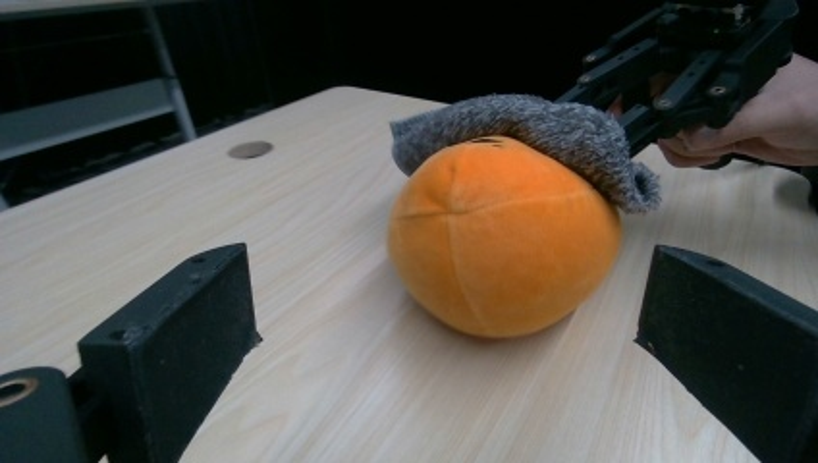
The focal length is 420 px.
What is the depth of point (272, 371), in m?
0.230
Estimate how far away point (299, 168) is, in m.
0.434
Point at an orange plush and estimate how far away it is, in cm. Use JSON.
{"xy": [506, 230], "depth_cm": 18.7}
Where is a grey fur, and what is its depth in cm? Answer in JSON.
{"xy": [570, 130], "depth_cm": 20.9}
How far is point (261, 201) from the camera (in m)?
0.380
